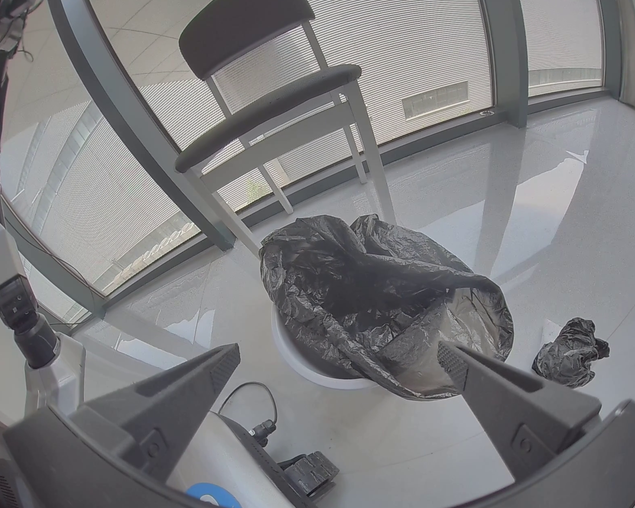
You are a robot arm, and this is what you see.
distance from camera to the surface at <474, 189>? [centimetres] I'd say 55.0 cm.
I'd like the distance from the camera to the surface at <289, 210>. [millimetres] It's 873 mm away.
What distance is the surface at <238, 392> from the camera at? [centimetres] 48.2 cm or so.
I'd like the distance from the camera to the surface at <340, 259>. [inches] The camera is 12.0 in from the surface at <340, 259>.
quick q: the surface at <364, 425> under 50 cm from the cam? yes
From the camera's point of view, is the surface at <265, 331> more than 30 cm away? yes
